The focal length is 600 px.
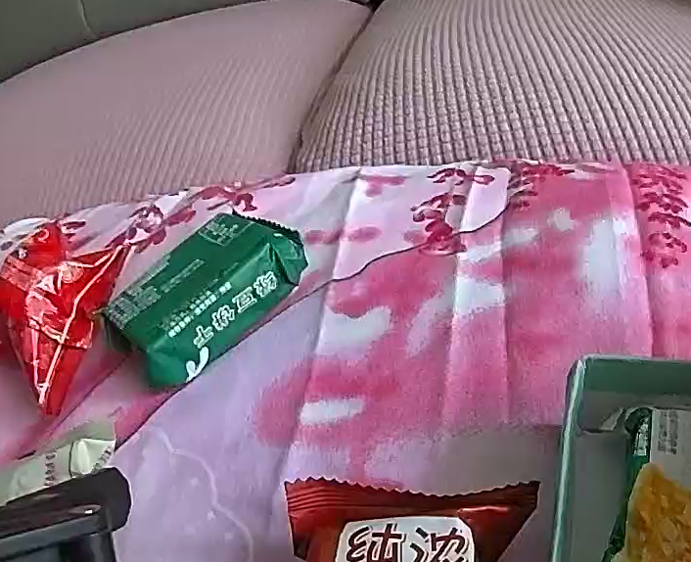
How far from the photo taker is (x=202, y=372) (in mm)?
212

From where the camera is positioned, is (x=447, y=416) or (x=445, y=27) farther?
(x=445, y=27)

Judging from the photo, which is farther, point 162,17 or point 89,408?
point 162,17

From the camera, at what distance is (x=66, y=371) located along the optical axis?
0.20 meters

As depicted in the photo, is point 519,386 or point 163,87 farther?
point 163,87

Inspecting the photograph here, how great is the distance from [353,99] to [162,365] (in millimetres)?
271

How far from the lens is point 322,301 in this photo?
22.4 centimetres

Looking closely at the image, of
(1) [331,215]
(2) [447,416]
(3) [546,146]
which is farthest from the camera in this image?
(3) [546,146]

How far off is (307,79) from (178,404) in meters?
0.41

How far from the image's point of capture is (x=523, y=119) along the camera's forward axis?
0.33 meters

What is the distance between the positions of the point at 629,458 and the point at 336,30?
661mm

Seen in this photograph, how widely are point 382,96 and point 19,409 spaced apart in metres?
0.29

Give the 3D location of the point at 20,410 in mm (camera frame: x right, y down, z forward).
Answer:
(-133, 46, 216)

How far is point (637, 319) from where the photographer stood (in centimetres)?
18.6

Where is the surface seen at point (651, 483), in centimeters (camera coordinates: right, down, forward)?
(7.0, 4.1, 11.8)

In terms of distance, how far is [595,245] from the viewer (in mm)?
219

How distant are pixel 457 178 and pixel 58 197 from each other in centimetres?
28.9

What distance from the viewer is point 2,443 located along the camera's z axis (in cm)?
20.5

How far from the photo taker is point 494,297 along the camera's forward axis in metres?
0.21

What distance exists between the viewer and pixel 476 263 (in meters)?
0.23

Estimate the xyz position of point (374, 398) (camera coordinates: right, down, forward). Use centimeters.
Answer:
(0.9, 3.6, 18.4)

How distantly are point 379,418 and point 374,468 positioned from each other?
0.02 metres

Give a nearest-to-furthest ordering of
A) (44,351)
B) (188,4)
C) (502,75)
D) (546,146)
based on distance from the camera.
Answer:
(44,351), (546,146), (502,75), (188,4)
